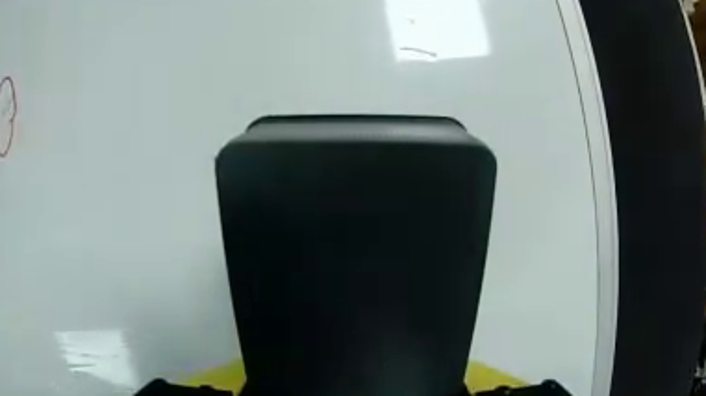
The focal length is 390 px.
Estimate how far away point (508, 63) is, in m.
0.18
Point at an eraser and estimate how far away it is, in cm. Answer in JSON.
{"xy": [356, 306], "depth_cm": 7.4}
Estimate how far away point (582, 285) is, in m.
0.19
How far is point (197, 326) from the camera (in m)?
0.18
